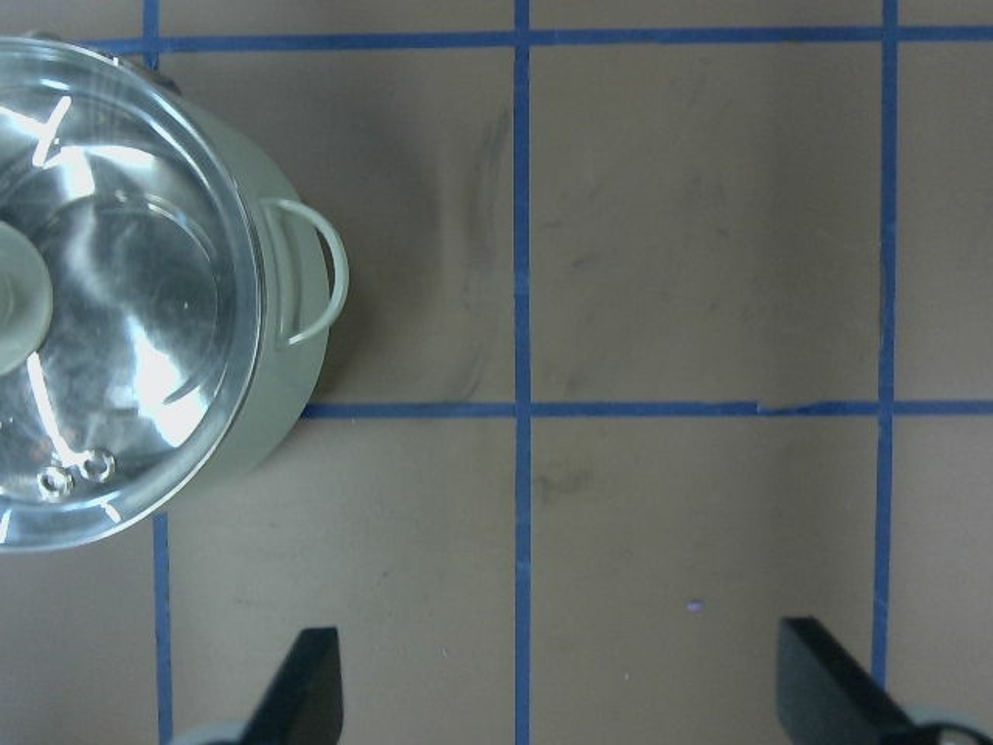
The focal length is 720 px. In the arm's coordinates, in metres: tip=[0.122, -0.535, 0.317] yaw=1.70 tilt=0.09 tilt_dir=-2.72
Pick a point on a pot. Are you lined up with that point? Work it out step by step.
Pot: at (287, 396)
Going straight down, the gripper lands at: (533, 459)
Offset right in the picture ≈ -0.135 m
Offset up in the picture ≈ 0.047 m
Picture right, in the arm's axes = (cos(yaw), sin(yaw)) = (cos(1.70), sin(1.70)) = (-0.129, 0.992)
Picture up, in the arm's axes = (-sin(yaw), cos(yaw)) = (-0.992, -0.129)
Move = offset right × picture right + offset up × picture up = -0.135 × (-0.129, 0.992) + 0.047 × (-0.992, -0.129) = (-0.029, -0.140) m
Goal = tip + move = (0.122, -0.535) + (-0.029, -0.140) = (0.093, -0.675) m
Length of the move = √((-0.029)² + (-0.140)²) = 0.143 m
Lined up (within 0.02 m)? 0.143 ≥ 0.02, so no
